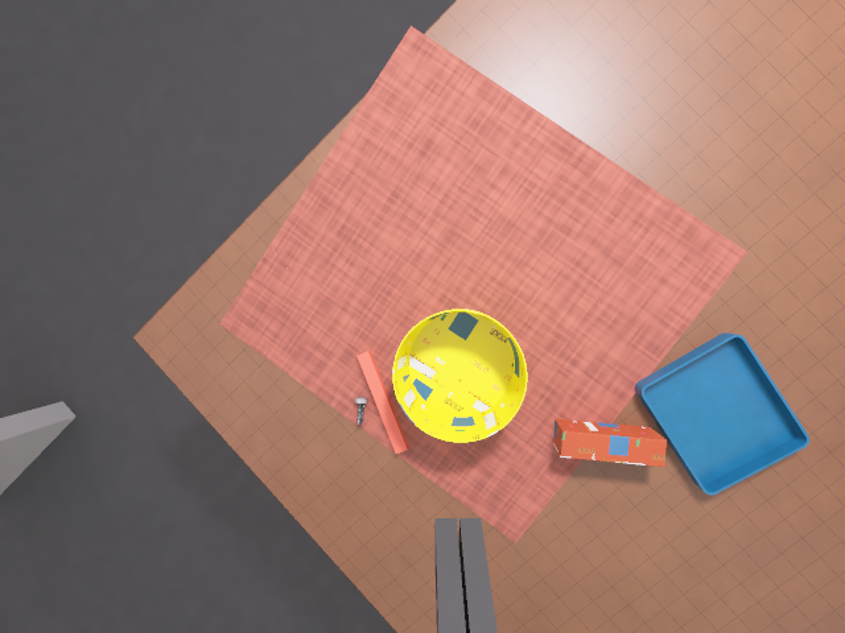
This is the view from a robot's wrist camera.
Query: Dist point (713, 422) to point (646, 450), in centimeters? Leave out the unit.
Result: 9.3
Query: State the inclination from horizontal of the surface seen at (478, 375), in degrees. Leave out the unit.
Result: 0
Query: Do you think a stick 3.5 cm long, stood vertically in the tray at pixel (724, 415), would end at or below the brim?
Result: no
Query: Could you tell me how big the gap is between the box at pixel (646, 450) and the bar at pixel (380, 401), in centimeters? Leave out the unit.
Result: 16.0
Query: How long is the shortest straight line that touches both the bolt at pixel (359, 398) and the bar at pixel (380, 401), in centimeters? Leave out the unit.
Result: 0.7
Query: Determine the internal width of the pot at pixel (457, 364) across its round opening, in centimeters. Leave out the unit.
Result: 12.4
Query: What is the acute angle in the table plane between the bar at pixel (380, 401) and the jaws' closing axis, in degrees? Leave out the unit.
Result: 69
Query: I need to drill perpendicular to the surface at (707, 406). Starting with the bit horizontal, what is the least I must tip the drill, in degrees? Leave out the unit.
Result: 90
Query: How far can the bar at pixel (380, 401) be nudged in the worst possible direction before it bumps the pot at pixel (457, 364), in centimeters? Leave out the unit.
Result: 3.1
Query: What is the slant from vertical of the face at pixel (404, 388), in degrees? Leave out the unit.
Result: 4
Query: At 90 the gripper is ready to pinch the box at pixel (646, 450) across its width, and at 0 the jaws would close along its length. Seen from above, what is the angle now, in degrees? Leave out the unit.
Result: 3
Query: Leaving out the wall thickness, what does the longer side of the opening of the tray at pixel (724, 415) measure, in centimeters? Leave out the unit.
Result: 12.6
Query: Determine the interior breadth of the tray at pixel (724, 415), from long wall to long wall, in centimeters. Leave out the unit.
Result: 10.8
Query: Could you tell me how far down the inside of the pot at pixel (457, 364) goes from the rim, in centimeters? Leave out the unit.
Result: 6.8
